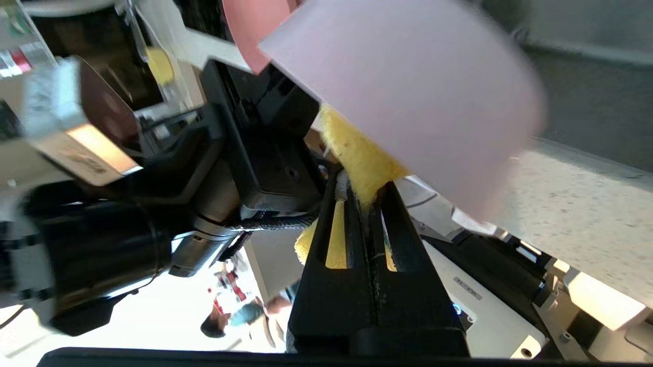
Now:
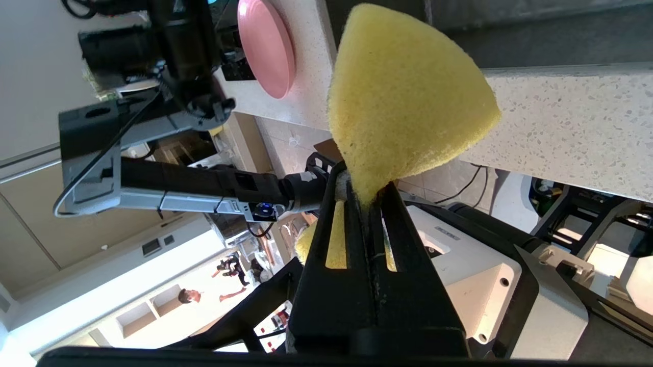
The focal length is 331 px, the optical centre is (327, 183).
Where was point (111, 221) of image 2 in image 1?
[21, 153]
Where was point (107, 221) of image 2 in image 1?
[16, 153]
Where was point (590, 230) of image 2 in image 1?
hidden
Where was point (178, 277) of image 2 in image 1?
hidden
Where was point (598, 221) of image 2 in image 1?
hidden
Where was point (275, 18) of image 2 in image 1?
out of view
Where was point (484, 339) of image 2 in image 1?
out of view
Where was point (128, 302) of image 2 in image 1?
hidden
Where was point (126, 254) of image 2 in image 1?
hidden
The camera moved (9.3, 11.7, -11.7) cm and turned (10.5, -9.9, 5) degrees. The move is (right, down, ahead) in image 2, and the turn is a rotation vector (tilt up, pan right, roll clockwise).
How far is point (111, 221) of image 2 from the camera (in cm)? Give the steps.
Match in image 1: (21, 153)
Lens distortion: small
With the camera's turn undone = (21, 153) rotated by (-10.5, 9.9, -5) degrees = (113, 235)
Disparity in y = 235 - 221 = 14 px
Pixels from centre = 235 - 183 = 52 px
Depth = (focal length * move down - pixels from centre * move ahead) / disparity = (331 * 11.7 - 52 * (-11.7)) / 14 = (3872.7 - (-608.4)) / 14 = 4481.1 / 14 = 320.1 cm
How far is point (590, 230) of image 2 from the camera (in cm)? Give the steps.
Match in image 1: hidden, so can't triangulate
Estimated depth ~ 79.2 cm
